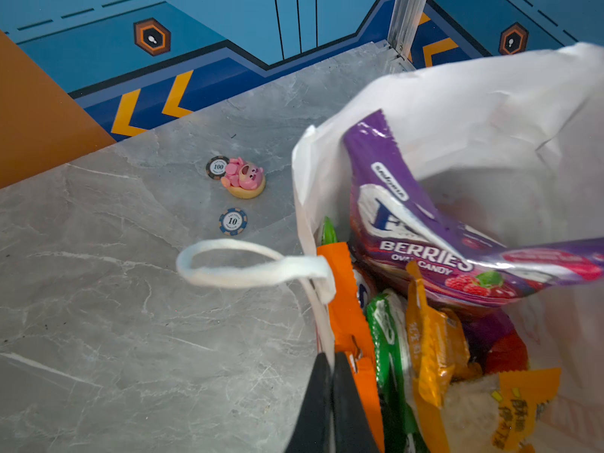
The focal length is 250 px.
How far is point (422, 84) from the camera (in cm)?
12.6
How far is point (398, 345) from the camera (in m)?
0.142
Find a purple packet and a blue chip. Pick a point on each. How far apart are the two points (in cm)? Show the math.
Purple packet: pixel (478, 276), depth ≈ 12.1 cm
Blue chip: pixel (233, 219), depth ≈ 37.6 cm
Offset across the image ≈ 21.7 cm
Depth offset = 37.6 - 12.1 = 25.5 cm
Total distance = sqrt(offset across the image^2 + depth offset^2) = sqrt(21.7^2 + 25.5^2) = 33.5 cm
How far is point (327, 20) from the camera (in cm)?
47.0
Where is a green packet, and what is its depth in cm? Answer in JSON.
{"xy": [384, 310], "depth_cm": 14.7}
